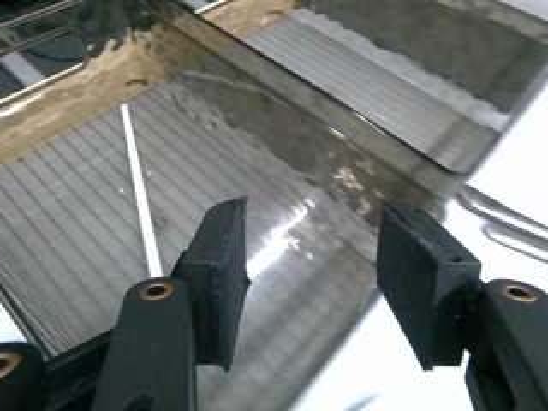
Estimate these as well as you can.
closest between the spot at pixel (2, 26) and the spot at pixel (456, 59):
spot at pixel (2, 26)
deeper of the spot at pixel (204, 127) and the spot at pixel (303, 370):
spot at pixel (204, 127)
the spot at pixel (204, 127) → the spot at pixel (165, 165) length (meters):
0.045
range the spot at pixel (456, 59) to the spot at pixel (512, 119) (meters):
0.085
nearer to lens (the spot at pixel (268, 163) / the spot at pixel (512, 119)):
spot at pixel (268, 163)
the spot at pixel (165, 165) z-depth (meters):
0.265
range the spot at pixel (303, 370) to the spot at pixel (268, 163) (meters):
0.133
